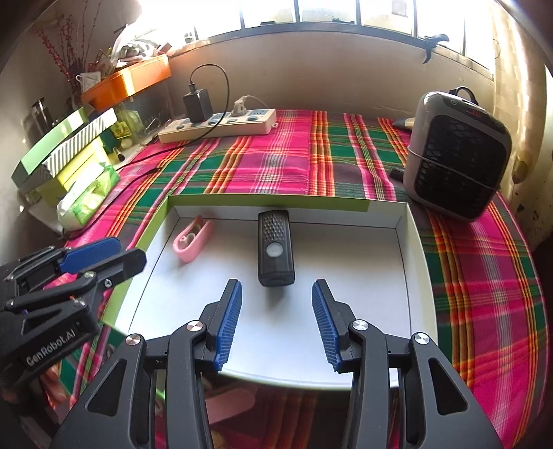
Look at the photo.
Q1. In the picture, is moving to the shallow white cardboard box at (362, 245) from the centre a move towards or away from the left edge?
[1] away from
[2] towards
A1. 1

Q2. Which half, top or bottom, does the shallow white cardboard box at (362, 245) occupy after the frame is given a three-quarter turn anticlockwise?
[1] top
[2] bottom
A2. 2

